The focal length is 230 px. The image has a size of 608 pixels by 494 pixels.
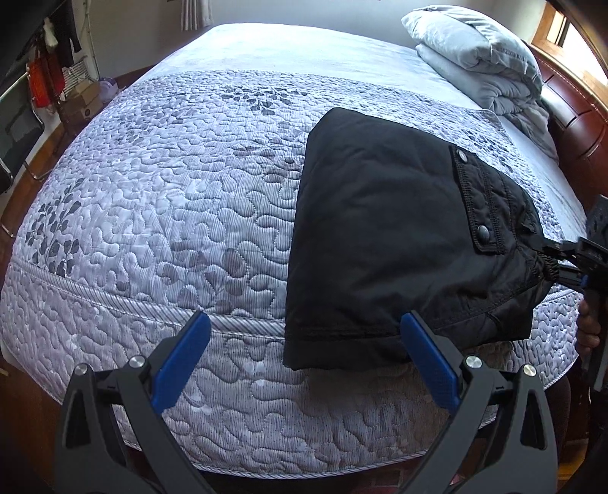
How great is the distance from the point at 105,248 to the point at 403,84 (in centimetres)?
86.2

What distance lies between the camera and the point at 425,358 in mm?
82

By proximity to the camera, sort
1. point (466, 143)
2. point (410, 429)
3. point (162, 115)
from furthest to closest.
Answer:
point (466, 143)
point (162, 115)
point (410, 429)

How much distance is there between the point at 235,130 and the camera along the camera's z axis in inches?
12.67

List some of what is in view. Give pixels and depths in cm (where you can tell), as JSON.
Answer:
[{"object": "black pants", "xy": [380, 228], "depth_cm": 15.9}, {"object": "quilted bed", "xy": [171, 190], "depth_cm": 25.0}, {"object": "wooden headboard", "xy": [578, 125]}]

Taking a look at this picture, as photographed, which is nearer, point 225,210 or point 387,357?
point 387,357

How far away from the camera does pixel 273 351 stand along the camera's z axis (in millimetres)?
187

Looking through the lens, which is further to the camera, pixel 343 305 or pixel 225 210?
pixel 225 210

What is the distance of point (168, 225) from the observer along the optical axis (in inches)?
8.89

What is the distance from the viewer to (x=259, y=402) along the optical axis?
6.47 inches

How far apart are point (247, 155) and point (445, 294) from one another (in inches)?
10.98

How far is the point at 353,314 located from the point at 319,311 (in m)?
0.022

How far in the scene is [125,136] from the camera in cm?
30.4

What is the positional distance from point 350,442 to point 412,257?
17.1 cm

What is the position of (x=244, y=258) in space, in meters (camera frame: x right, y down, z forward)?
(-0.059, 0.008, 0.220)

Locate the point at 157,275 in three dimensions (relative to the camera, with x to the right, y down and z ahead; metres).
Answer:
(-0.148, 0.025, 0.200)

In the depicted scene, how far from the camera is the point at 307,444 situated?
5.94 inches

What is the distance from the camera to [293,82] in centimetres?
46.2
